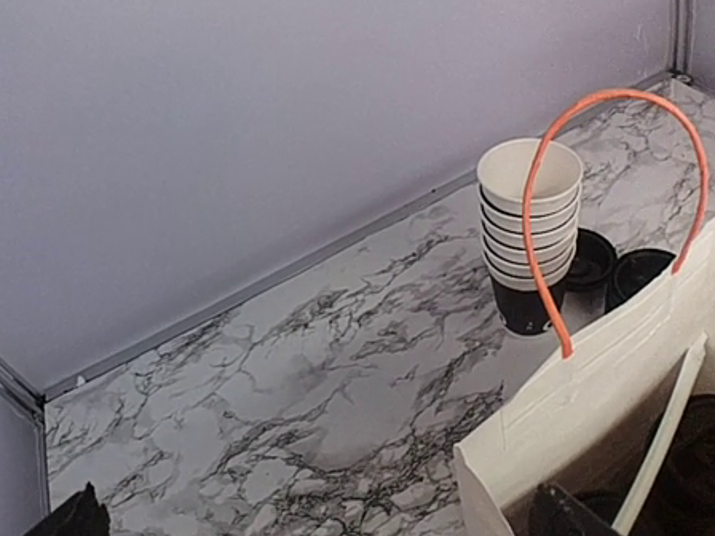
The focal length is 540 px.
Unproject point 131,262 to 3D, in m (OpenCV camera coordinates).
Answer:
(-0.271, -0.005, 0.609)

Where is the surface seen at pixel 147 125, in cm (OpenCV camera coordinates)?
(-22.0, -15.0, 52.4)

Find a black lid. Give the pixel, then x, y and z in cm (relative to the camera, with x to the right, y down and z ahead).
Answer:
[709, 445], at (22.6, 11.4, 28.3)

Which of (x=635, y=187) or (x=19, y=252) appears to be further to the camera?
(x=635, y=187)

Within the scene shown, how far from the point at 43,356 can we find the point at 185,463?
10.70 inches

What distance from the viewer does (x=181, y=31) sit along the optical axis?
18.95 inches

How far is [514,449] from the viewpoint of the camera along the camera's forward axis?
240mm

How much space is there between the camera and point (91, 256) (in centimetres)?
58.0

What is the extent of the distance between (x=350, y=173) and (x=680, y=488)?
51.8cm

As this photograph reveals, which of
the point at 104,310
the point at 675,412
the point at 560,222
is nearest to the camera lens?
the point at 675,412

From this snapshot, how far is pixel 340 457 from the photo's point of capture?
0.497 meters

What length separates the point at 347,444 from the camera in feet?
1.659

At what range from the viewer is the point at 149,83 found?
0.499 metres

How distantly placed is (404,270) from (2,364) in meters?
0.545

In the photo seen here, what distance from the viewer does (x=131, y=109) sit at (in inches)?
19.93

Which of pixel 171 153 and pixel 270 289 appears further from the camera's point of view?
pixel 270 289

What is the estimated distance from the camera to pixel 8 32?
0.403 metres

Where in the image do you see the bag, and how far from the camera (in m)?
(503, 476), 0.250 m

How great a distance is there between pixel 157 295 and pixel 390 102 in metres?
0.379
